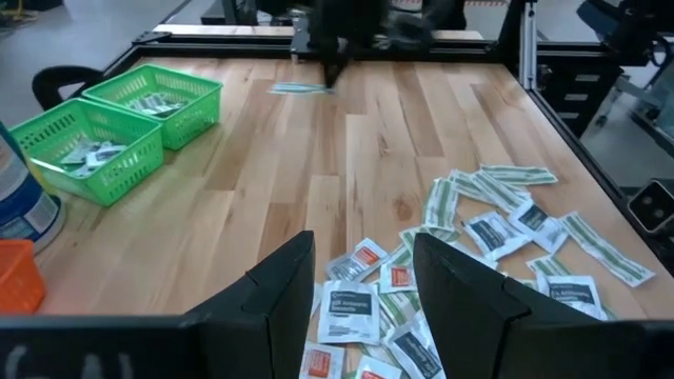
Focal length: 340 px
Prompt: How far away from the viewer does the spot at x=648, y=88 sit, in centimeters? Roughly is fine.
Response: 246 cm

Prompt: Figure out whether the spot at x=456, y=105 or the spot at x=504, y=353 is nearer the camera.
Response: the spot at x=504, y=353

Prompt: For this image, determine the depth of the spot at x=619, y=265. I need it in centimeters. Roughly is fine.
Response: 34 cm

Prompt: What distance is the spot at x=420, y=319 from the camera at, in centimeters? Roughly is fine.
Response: 29 cm

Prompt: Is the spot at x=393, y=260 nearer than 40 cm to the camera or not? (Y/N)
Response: Y

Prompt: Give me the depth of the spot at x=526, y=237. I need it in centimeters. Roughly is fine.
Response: 36 cm

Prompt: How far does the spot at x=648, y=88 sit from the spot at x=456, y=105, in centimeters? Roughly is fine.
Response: 287 cm

